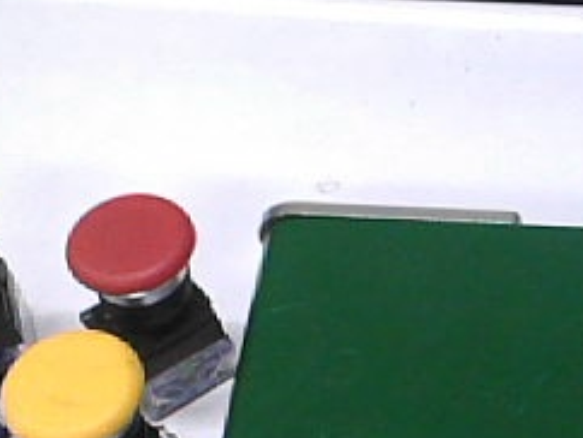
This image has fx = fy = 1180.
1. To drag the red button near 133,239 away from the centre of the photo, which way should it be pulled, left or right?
left
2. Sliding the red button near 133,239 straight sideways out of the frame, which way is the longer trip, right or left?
right
